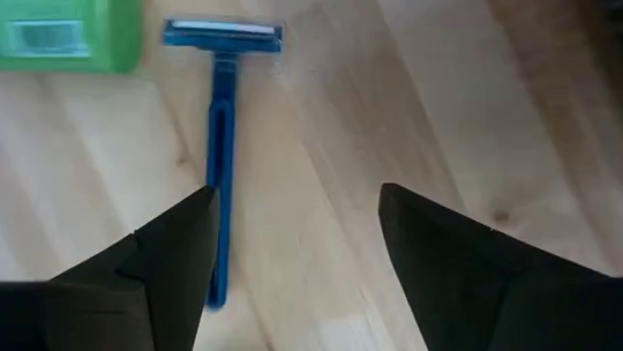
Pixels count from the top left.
### Would a rightward sideways sweep of the gripper, in the camera's view, be the direction that could clip the bright green tube?
Options: yes | no
no

### Suppose you trimmed away the right half of the picture. Would most of the bright green tube remain?
Options: no | yes
yes

